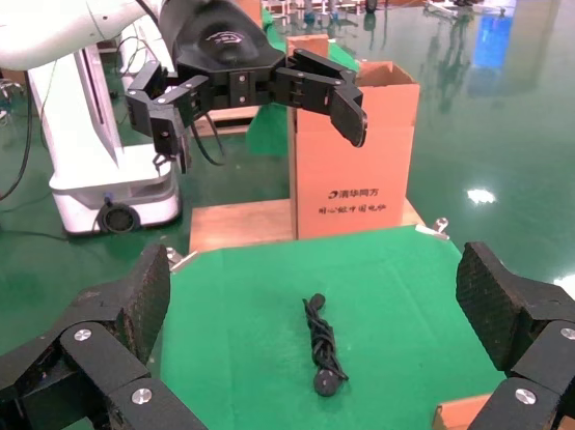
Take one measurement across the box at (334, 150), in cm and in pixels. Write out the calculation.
Actual size ≈ 38.7 cm
Endpoints: (291, 150), (411, 150)
Size in the image = 411 - 291 = 120 px
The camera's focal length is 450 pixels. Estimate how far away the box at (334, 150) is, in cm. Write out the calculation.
Distance from the camera = focal length · actual size / size in the image = 450 · 38.7 / 120 = 145.1 cm
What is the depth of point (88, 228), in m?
2.103
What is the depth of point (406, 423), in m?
0.599
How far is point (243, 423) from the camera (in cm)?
60.9
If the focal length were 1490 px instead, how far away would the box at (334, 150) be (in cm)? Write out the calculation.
Distance from the camera = focal length · actual size / size in the image = 1490 · 38.7 / 120 = 480.5 cm
